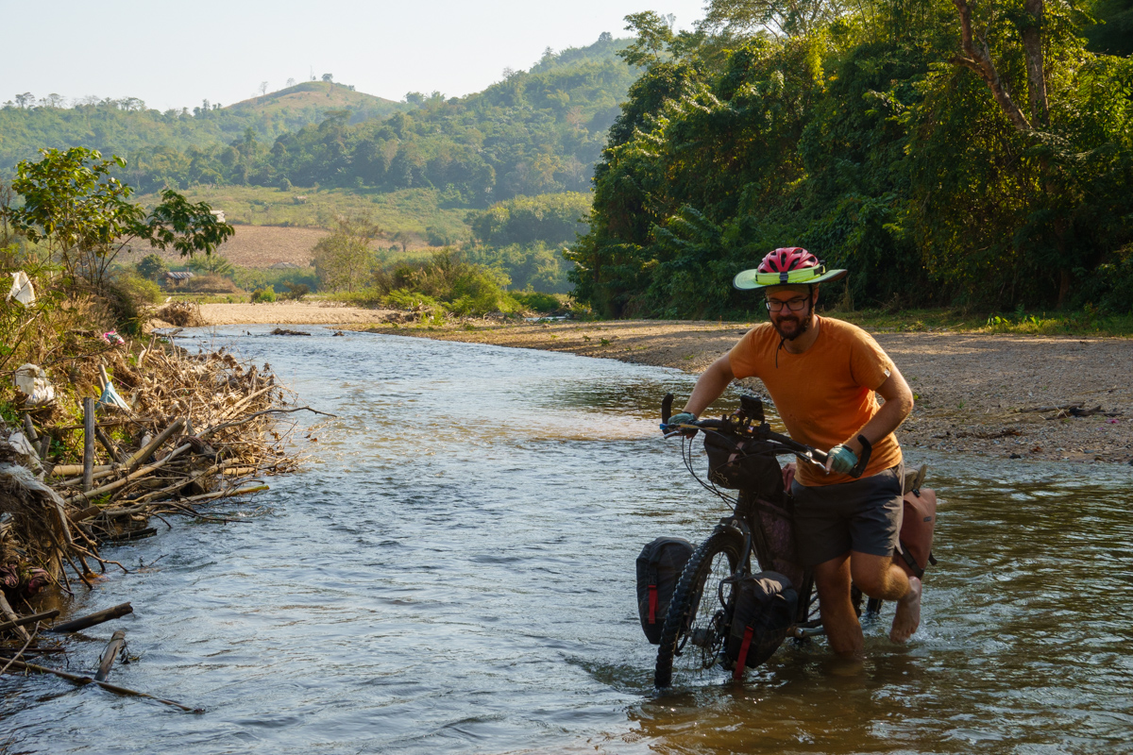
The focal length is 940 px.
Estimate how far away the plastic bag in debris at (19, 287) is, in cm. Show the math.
Endpoints: (24, 270), (24, 306)
Real span ≈ 32.3 cm
Span in pixels = 306 - 270 = 36 px
Depth = focal length * real span / span in pixels = 940 * 32.3 / 36 = 843.4 cm
